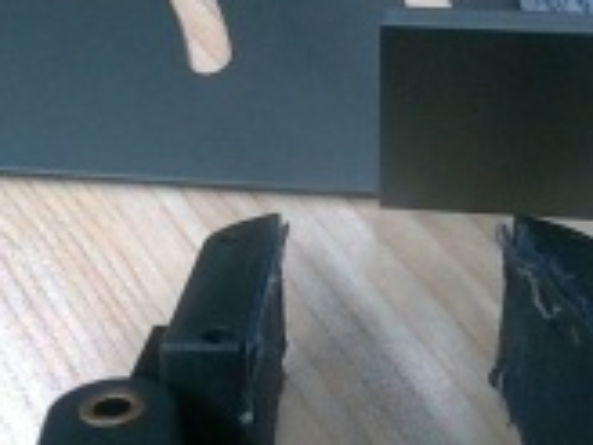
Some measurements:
Operator: Depth estimate for pixel (x=135, y=276), please. No need to be exact.
Robot: 122 mm
Operator: Depth estimate for pixel (x=450, y=334), please. No need to be exact.
Robot: 113 mm
Operator: Depth estimate for pixel (x=157, y=121), please. No need to be exact.
Robot: 134 mm
